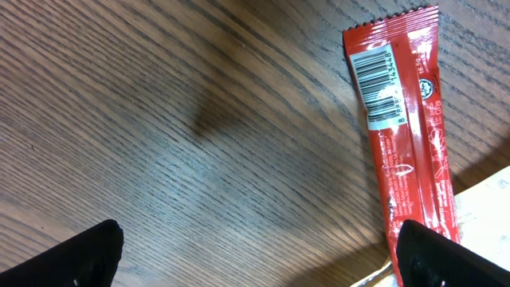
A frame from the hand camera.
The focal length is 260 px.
[INFO] forward reach from the fingertips to the red stick packet at pixel column 392, row 46: 4 centimeters
[INFO] the white barcode at pixel column 378, row 80 alignment move from the gripper axis: right by 5 centimeters / up by 5 centimeters
[INFO] in-hand camera vertical offset from the gripper axis to the red stick packet at pixel column 392, row 46: up by 6 centimeters
